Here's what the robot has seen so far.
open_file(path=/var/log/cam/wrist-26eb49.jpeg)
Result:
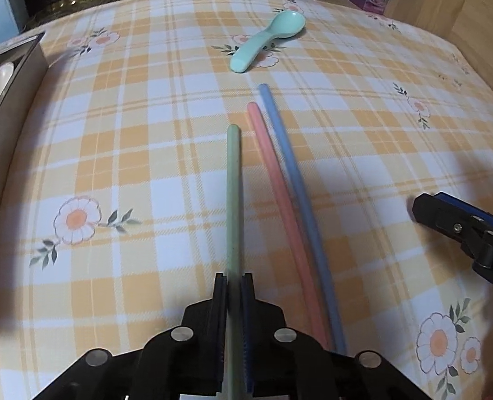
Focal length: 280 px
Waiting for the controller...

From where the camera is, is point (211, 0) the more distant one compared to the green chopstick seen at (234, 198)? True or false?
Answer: true
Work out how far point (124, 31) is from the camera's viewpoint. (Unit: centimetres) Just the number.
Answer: 25.7
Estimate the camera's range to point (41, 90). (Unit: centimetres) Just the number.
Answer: 19.4
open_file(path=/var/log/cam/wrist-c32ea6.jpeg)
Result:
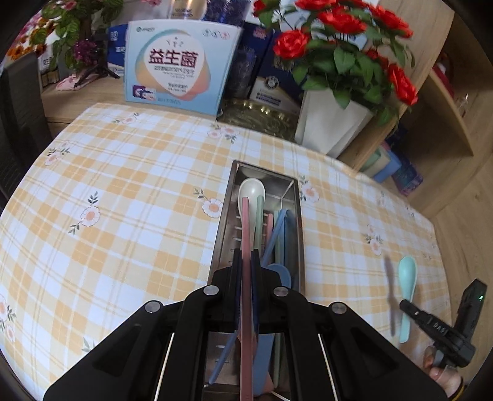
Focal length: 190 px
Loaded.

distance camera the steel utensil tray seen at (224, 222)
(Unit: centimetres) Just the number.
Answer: 19.2
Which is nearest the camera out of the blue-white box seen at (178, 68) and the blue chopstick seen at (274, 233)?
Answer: blue chopstick
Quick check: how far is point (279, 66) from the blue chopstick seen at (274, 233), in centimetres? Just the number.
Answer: 51.5
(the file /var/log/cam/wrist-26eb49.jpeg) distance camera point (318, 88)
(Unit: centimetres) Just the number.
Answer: 22.5
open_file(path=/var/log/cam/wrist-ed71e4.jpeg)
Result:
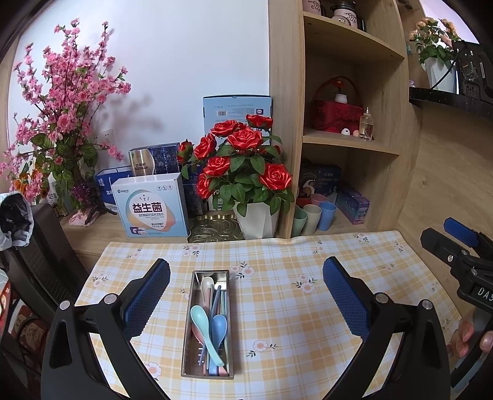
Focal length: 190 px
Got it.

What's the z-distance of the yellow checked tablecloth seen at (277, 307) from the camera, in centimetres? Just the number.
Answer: 41.3
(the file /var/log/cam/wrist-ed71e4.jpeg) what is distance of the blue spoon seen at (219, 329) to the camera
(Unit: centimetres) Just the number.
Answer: 34.0
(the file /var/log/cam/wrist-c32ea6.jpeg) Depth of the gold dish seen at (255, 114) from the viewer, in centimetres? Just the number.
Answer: 50.7
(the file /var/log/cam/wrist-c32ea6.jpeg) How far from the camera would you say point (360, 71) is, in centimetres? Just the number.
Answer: 17.9
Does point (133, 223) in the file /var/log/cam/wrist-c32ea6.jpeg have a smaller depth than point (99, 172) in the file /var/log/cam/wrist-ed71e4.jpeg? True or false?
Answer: true
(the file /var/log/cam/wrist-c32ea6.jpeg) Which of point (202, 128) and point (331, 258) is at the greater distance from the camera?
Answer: point (202, 128)
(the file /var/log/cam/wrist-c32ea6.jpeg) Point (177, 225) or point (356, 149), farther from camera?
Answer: point (356, 149)
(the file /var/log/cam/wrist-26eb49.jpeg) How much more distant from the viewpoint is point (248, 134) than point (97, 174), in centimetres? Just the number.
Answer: 2.9
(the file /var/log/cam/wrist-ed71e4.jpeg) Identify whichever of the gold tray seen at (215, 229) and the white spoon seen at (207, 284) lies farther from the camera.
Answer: gold tray
